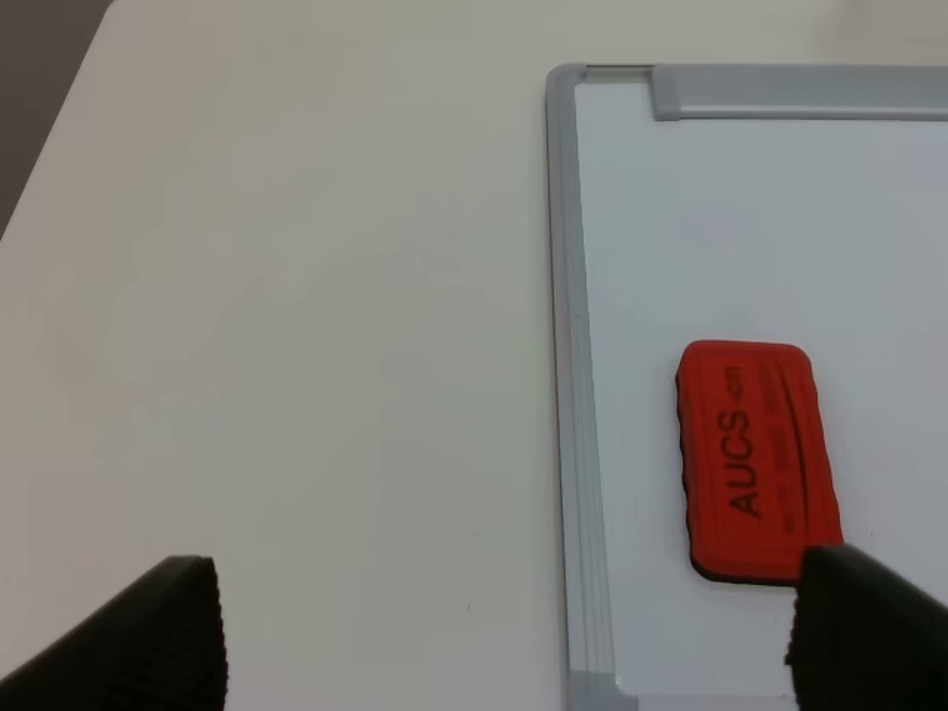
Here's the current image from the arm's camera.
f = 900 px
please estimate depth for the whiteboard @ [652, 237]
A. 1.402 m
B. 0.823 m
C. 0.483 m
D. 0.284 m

C. 0.483 m

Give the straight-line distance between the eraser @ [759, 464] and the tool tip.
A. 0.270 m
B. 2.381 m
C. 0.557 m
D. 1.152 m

A. 0.270 m

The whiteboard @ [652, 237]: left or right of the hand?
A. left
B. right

B. right

